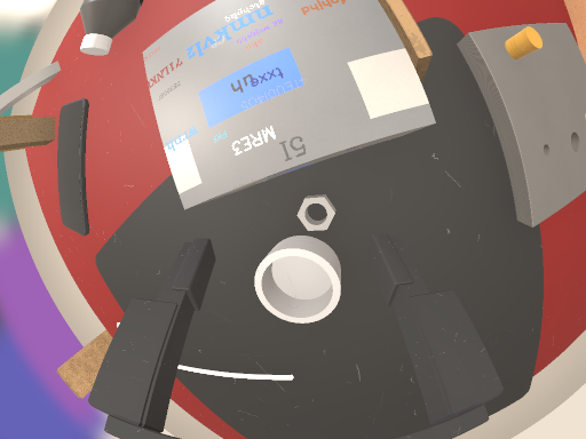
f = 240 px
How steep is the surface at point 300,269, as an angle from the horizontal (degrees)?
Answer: 0 deg
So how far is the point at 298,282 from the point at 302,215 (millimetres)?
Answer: 49mm
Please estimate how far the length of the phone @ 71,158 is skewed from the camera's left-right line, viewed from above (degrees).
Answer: 82 deg
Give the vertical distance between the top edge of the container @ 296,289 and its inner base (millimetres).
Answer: 20mm
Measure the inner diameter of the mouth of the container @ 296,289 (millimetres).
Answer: 42mm
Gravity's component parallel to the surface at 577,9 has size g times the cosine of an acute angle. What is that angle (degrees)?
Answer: 0 deg
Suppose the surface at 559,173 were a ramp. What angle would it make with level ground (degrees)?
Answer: 0 deg
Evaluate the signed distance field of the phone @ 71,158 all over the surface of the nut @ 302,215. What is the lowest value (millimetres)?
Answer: 242mm
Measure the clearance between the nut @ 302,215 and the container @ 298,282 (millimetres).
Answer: 6mm
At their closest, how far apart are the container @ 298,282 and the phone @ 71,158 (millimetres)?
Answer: 224mm
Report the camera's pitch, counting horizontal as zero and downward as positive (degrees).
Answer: 71 deg
